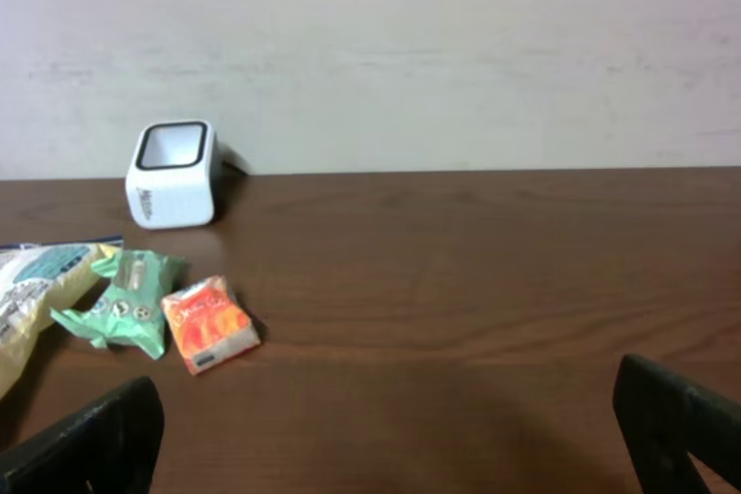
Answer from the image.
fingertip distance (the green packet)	11.7 in.
